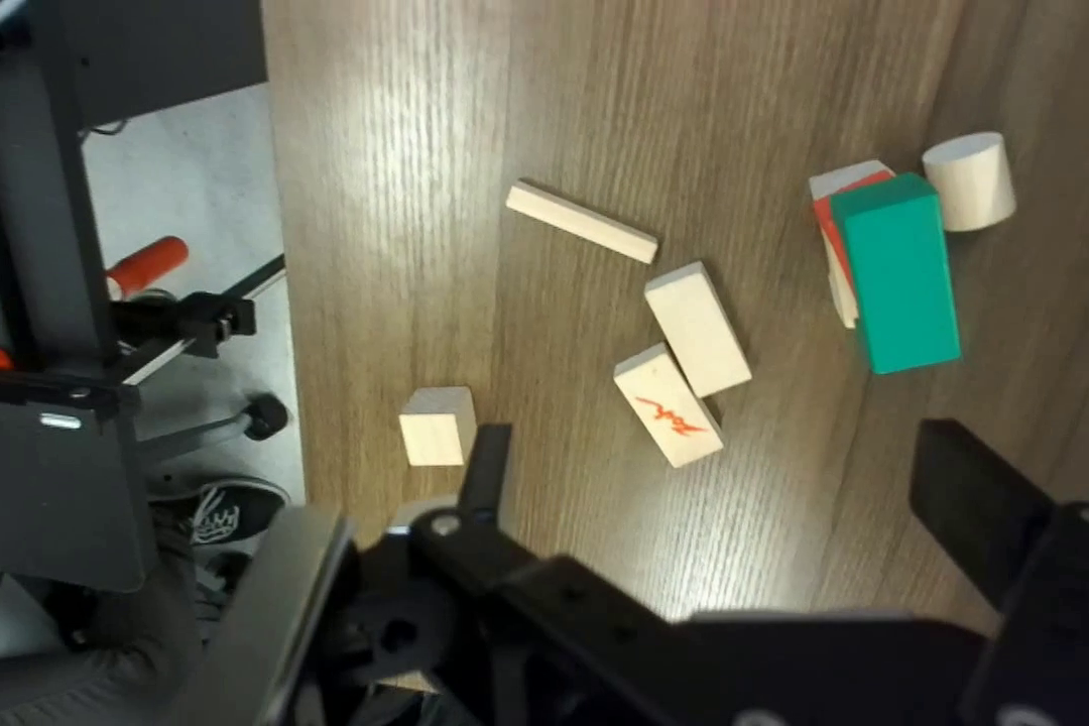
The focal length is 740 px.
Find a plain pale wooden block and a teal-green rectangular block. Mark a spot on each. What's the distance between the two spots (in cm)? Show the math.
Plain pale wooden block: pixel (534, 203), depth ~ 33.3 cm
Teal-green rectangular block: pixel (884, 213), depth ~ 24.0 cm
Offset in the image plane ~ 12.3 cm
Depth offset = 33.3 - 24.0 = 9.3 cm
Straight-line distance = sqrt(offset in the image plane**2 + depth offset**2) = sqrt(12.3**2 + 9.3**2) = 15.4 cm
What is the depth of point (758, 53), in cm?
30.5
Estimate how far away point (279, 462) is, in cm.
124.7
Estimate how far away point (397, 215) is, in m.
0.35
